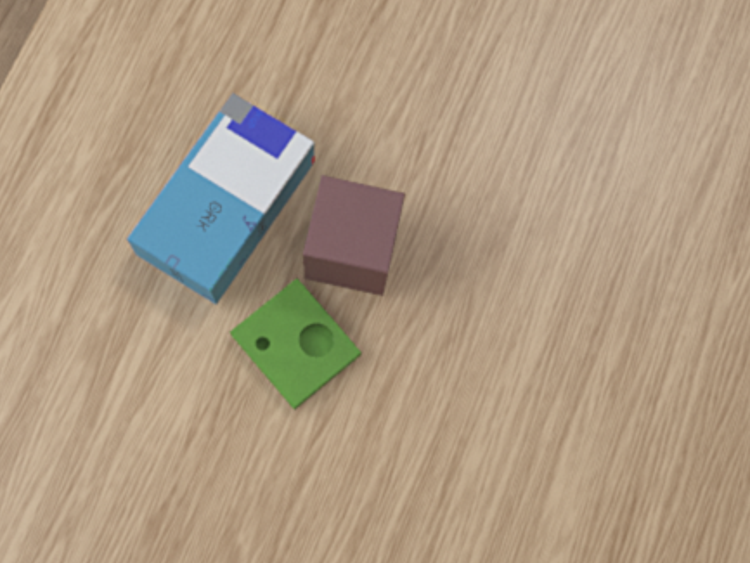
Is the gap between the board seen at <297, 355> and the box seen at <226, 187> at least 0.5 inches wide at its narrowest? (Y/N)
Y
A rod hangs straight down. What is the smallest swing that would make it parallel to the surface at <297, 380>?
around 90 degrees
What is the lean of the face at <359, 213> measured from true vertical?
around 90 degrees
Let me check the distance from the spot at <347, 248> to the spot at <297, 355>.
around 3.0 inches
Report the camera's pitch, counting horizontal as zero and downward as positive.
around 73 degrees
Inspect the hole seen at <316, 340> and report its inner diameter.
around 0.9 inches
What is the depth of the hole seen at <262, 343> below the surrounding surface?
around 0.3 inches
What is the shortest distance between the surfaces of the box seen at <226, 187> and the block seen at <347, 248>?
around 0.8 inches
